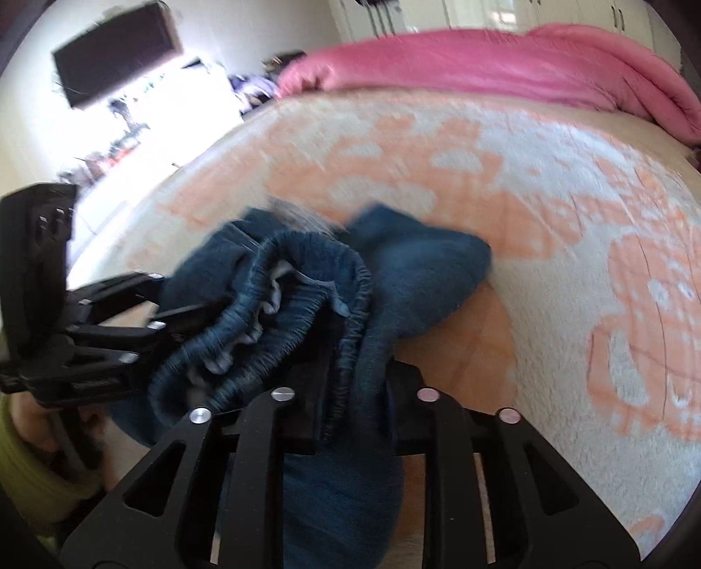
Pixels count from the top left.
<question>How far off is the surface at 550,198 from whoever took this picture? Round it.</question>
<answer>It's about 19 cm away.</answer>
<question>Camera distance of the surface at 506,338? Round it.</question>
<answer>It's 13 cm away.</answer>
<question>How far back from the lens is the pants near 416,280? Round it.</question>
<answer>Looks like 12 cm.</answer>
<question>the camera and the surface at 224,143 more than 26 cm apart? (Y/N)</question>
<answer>Y</answer>
